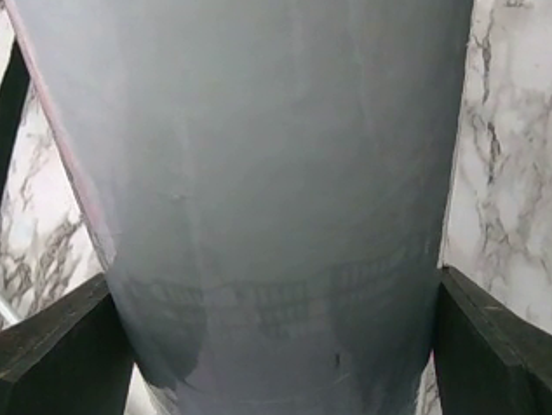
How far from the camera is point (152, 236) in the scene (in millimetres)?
98

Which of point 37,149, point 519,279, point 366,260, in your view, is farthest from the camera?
point 37,149

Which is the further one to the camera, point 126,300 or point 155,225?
point 126,300

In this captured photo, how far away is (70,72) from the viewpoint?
0.09 meters

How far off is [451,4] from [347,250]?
36 millimetres

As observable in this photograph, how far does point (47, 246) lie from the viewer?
40.3cm

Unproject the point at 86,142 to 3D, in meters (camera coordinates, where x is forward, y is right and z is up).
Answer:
(0.093, -0.025, 0.009)

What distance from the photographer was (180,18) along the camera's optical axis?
0.248 ft

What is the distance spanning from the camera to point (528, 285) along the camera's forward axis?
1.061ft

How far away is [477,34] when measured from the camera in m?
0.34

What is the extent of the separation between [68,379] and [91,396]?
1.2 centimetres

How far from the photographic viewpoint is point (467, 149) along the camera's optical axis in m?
0.34

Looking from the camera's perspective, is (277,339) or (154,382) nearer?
(277,339)

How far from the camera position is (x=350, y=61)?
8.1 centimetres

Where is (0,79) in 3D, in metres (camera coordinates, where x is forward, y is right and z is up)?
(0.423, -0.167, 0.078)

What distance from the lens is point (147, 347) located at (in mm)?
121

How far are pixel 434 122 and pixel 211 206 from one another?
0.03 meters

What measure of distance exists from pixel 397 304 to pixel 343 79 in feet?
0.15

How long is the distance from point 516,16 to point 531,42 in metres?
0.02

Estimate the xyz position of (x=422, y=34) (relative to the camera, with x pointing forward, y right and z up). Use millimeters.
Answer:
(84, 18, 22)

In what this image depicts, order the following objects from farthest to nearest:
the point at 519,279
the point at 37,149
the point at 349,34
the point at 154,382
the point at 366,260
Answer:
the point at 37,149 → the point at 519,279 → the point at 154,382 → the point at 366,260 → the point at 349,34

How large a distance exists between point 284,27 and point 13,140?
0.38m

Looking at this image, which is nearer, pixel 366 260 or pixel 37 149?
pixel 366 260
